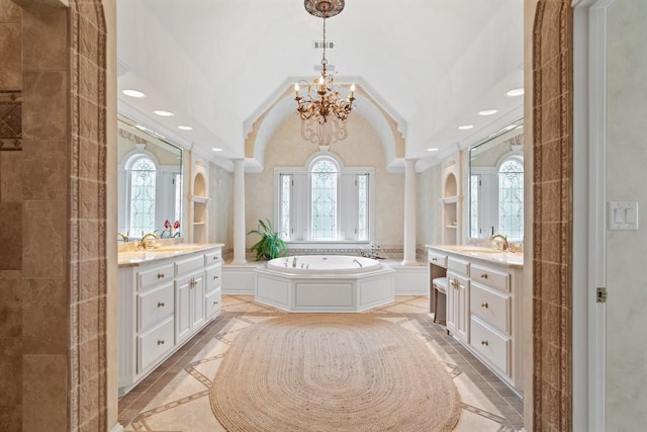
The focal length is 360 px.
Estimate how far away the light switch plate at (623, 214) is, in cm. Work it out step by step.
Endpoints: (608, 215), (638, 215)
True span ≈ 12.9 cm
Apparent span = 638 - 608 = 30 px
Depth = focal length · true span / apparent span = 360 · 12.9 / 30 = 154.8 cm
